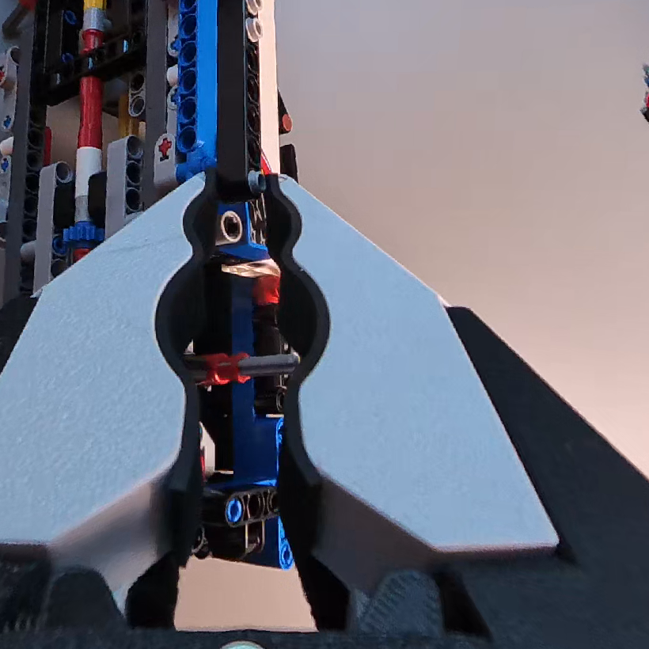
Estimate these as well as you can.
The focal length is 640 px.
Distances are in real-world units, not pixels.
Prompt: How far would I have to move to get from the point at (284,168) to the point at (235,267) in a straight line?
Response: That's roughly 6.5cm.

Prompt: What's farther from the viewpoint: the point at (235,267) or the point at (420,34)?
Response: The point at (420,34), it's more distant.

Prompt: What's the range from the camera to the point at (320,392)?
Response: Around 8.3cm.

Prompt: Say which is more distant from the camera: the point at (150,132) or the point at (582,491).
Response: The farther one is the point at (150,132).

